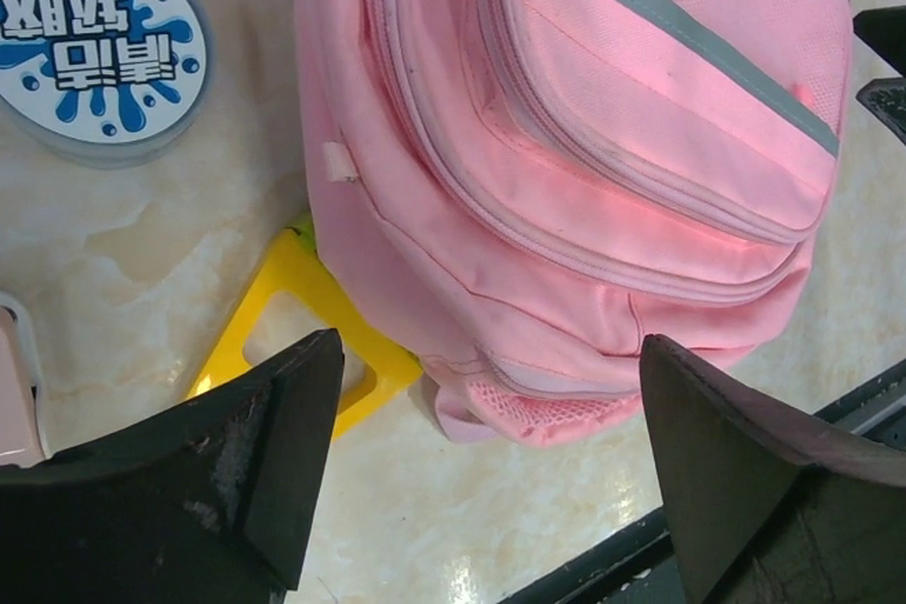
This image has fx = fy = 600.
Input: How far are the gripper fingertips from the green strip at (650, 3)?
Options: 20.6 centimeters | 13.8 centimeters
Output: 13.8 centimeters
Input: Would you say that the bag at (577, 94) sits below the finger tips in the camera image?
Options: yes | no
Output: no
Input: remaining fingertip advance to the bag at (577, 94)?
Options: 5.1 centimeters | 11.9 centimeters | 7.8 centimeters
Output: 7.8 centimeters
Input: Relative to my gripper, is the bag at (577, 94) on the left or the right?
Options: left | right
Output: right
